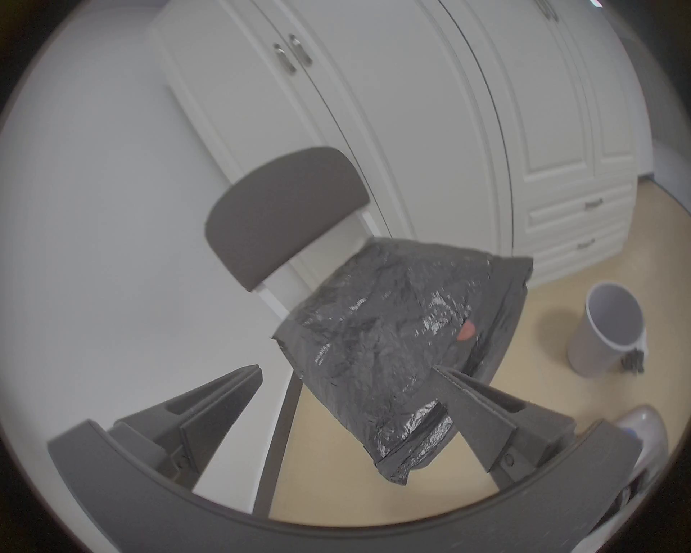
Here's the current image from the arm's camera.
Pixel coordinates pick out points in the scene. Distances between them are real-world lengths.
- d(the spot at (358, 148), the spot at (387, 340)): 18.1 inches
- the spot at (332, 290) depth value: 15.9 inches
- lens-to-spot at (380, 156) distance: 17.0 inches
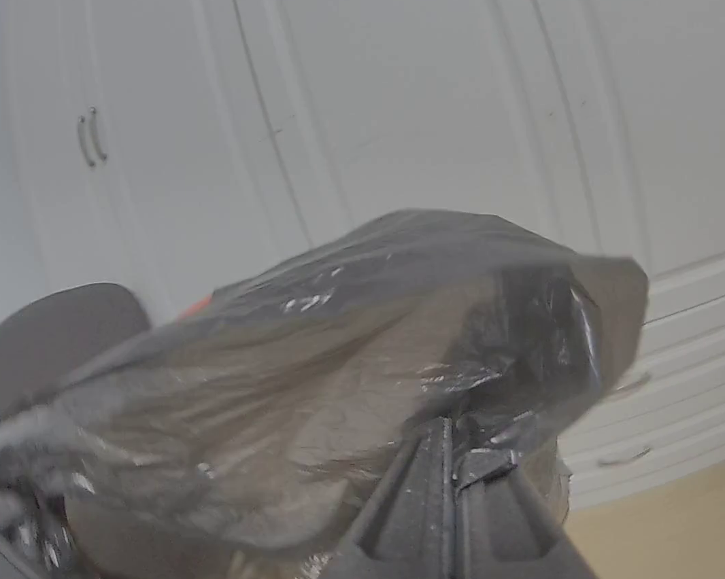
- d(the spot at (210, 124), the spot at (658, 78)): 25.6 inches
- the spot at (234, 93) depth value: 18.8 inches
- lens-to-spot at (321, 103) distance: 17.5 inches
